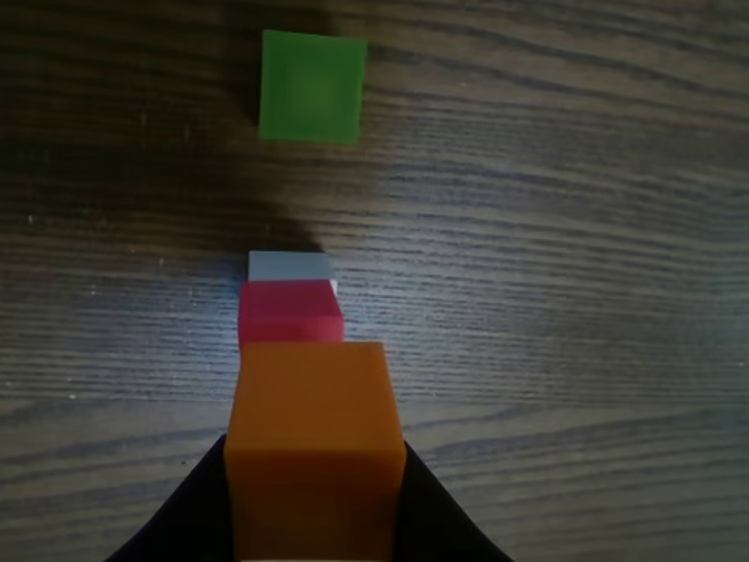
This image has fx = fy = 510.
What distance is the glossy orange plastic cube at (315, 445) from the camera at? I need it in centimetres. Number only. 7.4
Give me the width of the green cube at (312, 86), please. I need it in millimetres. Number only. 25
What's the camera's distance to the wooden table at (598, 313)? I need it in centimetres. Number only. 18.9
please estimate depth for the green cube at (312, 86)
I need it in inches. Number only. 5.0
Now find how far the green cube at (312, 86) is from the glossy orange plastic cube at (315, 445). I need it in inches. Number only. 3.6
